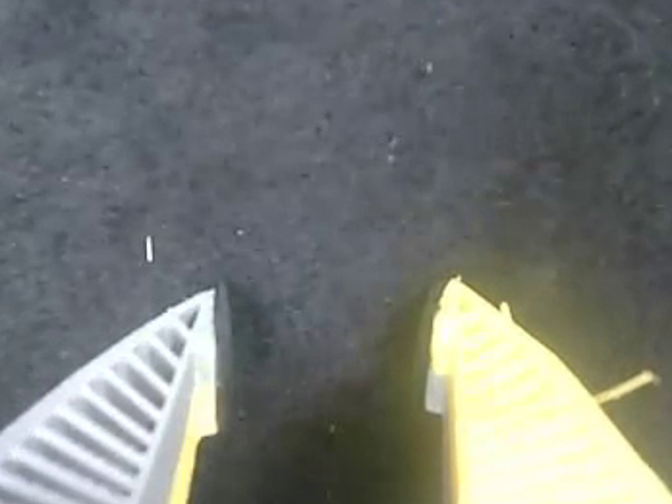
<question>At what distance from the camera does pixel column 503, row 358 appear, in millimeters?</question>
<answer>Around 108 millimeters.</answer>
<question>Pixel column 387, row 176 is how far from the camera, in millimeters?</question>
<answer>122 millimeters or so.</answer>
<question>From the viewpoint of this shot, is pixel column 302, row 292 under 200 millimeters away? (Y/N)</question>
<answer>Y</answer>
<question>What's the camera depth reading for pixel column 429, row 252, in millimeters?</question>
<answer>That's 126 millimeters.</answer>
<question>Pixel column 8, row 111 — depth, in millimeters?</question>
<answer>About 112 millimeters.</answer>
